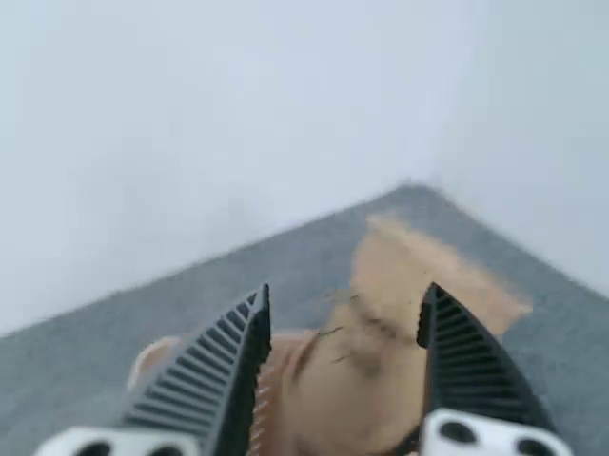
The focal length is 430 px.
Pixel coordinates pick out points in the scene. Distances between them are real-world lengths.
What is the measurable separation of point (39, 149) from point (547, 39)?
55.1 centimetres

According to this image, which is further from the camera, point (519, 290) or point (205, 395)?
point (519, 290)

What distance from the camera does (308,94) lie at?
0.46m

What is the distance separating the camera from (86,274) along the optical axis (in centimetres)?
41.1

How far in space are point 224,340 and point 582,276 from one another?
59.8 centimetres

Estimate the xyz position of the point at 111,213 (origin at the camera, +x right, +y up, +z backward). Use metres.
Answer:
(-0.174, 0.014, -0.394)

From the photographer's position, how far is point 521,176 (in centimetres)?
58.9

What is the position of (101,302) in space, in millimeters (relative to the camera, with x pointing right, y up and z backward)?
(-201, -74, -431)

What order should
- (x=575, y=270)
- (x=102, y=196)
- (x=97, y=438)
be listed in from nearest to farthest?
(x=97, y=438) < (x=102, y=196) < (x=575, y=270)

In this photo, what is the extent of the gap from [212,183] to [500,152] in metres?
0.40

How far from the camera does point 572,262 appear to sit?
1.867 feet

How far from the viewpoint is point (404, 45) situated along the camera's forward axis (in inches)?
20.35

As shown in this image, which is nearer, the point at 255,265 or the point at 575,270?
the point at 255,265

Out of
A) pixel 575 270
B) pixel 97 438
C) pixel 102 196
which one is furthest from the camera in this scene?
pixel 575 270

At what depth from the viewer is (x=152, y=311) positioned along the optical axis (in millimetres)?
429

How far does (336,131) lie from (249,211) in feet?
0.47

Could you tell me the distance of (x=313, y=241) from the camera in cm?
54.7

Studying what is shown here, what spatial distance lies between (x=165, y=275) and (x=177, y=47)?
0.778 ft

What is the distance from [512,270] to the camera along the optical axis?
551 millimetres

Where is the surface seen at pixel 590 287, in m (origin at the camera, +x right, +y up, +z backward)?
(0.363, -0.074, -0.544)

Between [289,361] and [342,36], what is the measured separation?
1.162 ft

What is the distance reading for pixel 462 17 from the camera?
0.56m

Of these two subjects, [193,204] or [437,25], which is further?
[437,25]
